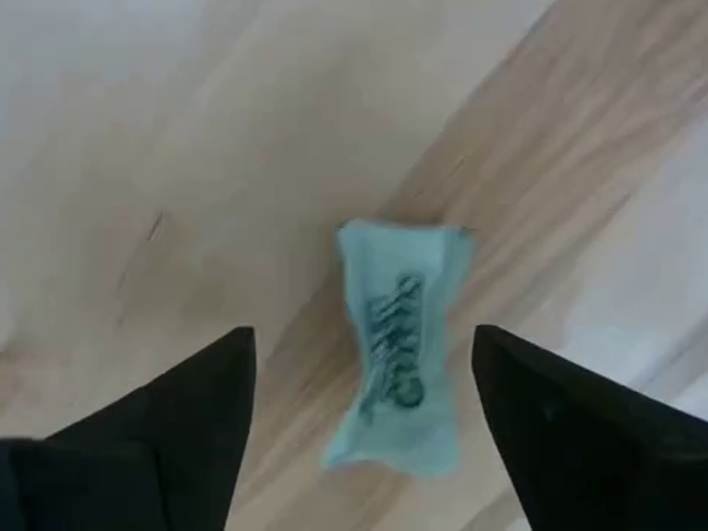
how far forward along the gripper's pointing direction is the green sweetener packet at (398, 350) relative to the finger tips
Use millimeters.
14 millimeters.
